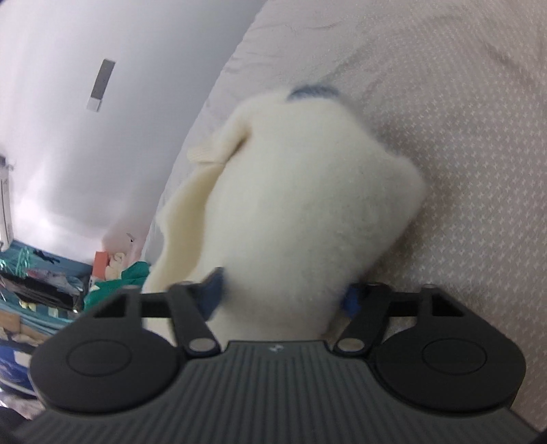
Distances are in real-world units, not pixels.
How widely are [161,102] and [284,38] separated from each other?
4.509 feet

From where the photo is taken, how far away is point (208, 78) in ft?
4.72

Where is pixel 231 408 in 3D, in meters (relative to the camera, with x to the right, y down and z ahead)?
(-0.009, 0.038, 0.039)

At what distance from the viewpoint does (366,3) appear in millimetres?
219

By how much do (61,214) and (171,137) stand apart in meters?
1.21

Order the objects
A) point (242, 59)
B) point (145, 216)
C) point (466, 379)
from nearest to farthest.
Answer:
point (466, 379) → point (242, 59) → point (145, 216)

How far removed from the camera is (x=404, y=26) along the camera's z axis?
171mm

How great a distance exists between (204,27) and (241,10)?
25.5 cm

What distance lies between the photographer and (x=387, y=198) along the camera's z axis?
10.1 cm

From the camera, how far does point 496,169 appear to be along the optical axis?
0.10m

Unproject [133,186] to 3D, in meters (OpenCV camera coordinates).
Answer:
(-1.096, -0.214, 1.705)

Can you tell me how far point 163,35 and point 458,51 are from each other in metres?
1.66

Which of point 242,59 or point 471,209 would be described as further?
point 242,59

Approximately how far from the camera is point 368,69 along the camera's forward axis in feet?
0.67

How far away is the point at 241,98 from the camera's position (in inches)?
17.73

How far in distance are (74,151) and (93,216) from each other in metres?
0.59

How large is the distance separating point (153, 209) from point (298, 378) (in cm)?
208.5

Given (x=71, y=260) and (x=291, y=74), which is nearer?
(x=291, y=74)

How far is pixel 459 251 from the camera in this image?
110mm

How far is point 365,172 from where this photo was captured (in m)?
0.10

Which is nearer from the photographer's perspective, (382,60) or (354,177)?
(354,177)

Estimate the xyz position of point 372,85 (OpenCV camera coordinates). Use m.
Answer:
(0.081, -0.114, 0.196)

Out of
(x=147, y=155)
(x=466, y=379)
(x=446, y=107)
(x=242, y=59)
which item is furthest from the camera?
(x=147, y=155)
